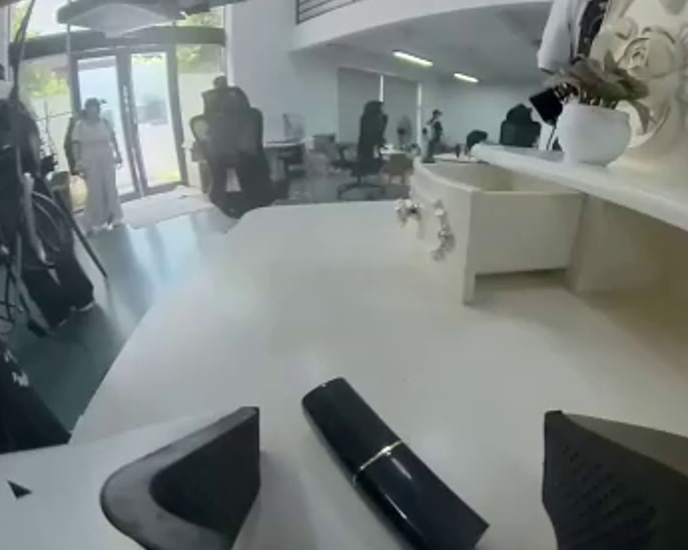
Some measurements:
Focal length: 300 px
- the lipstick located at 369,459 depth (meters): 0.091
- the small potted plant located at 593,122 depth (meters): 0.155
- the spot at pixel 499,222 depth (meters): 0.170
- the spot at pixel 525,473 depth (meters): 0.087
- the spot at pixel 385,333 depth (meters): 0.172
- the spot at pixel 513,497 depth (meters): 0.080
